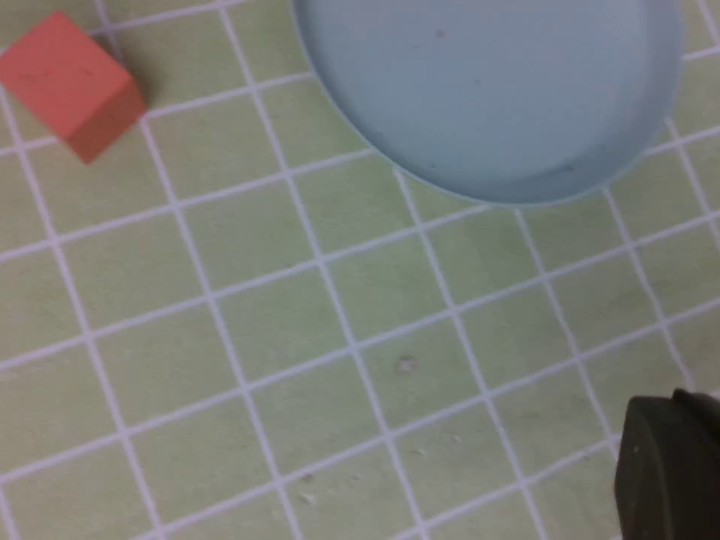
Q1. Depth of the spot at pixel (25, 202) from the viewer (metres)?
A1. 0.274 m.

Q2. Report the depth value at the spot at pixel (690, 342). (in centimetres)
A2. 30.7 cm.

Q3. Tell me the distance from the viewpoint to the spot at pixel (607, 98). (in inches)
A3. 12.6 in.

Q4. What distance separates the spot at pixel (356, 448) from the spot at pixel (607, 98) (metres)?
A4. 0.201 m.

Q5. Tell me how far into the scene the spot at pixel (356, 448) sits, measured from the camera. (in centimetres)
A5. 27.4 cm.

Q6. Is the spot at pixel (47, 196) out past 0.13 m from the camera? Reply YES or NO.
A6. YES.

